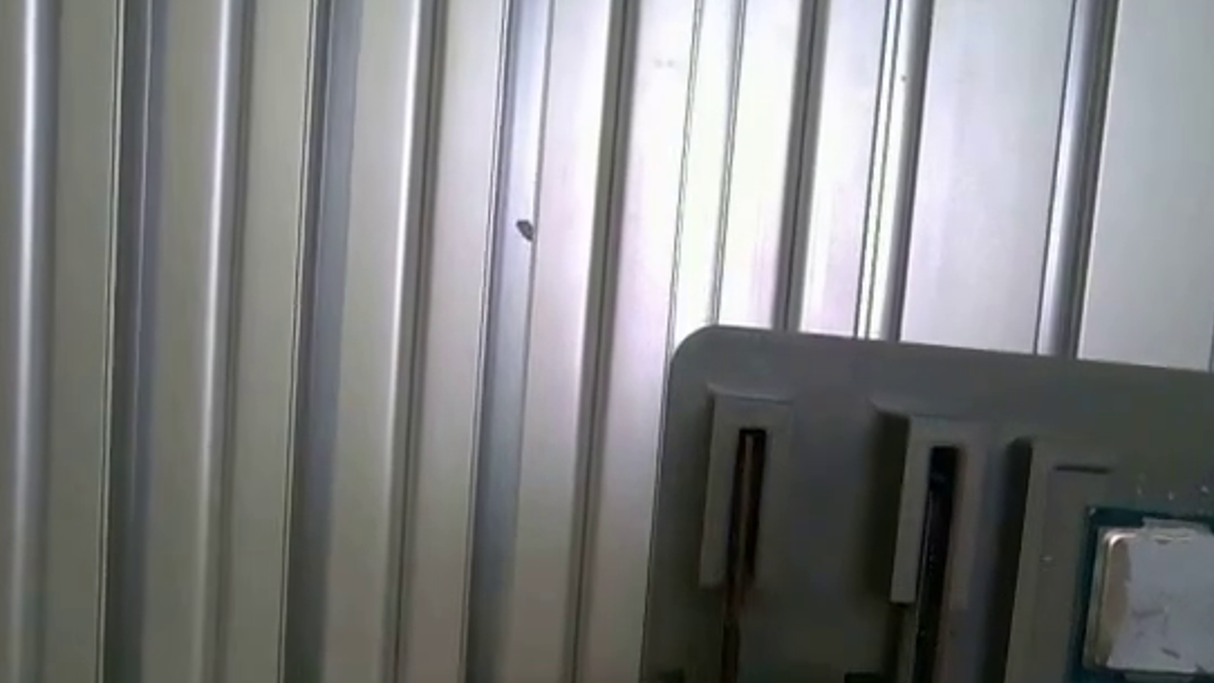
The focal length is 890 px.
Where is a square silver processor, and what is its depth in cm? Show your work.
Position in the image: (1172, 581)
Opposite edges: (1158, 675), (1178, 524)
Size in the image = √((1178 - 1158)² + (675 - 524)²) = 152 px
True size ≈ 3.1 cm
Distance from the camera = focal length · true size / size in the image = 890 · 3.1 / 152 = 18.2 cm
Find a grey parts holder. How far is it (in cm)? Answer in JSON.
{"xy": [912, 457], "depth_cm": 16.6}
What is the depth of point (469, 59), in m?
0.184
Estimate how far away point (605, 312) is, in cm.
18.9
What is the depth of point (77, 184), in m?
0.185
